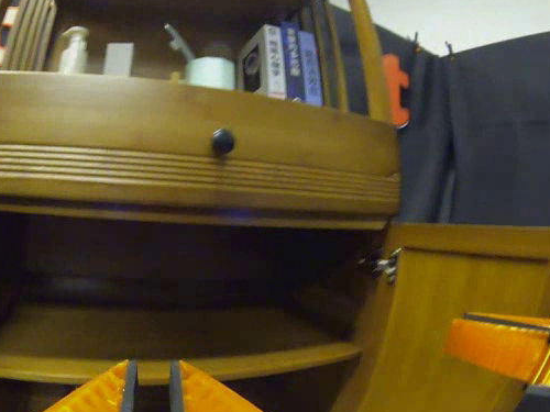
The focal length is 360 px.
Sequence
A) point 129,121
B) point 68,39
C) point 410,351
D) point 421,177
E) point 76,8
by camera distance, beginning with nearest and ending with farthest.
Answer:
point 129,121, point 410,351, point 68,39, point 76,8, point 421,177

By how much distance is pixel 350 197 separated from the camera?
43.3cm

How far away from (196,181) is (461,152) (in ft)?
3.43

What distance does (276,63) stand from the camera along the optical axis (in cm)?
62.5

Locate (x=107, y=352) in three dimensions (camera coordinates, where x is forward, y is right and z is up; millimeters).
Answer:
(385, -204, -223)

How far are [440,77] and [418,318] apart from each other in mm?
1098

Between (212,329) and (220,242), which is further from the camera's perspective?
(220,242)

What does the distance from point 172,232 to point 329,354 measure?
396 mm

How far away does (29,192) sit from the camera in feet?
0.87

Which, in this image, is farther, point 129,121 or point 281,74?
point 281,74

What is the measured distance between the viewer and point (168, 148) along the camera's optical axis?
0.33 meters

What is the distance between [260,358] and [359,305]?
6.75 inches

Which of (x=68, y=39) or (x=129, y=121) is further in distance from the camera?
(x=68, y=39)

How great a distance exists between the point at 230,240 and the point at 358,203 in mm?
355

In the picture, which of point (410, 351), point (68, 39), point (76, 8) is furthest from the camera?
point (76, 8)

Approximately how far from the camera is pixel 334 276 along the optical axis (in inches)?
22.56

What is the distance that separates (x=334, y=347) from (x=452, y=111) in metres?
1.02

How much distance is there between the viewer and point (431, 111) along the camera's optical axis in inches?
43.58

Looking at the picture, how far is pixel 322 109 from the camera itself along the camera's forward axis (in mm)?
415

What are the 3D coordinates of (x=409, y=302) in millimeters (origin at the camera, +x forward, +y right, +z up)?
(408, 177, -132)

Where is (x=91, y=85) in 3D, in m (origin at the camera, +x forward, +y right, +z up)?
(0.290, -0.171, 0.137)

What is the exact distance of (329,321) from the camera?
0.56 meters

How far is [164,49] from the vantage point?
0.68 meters
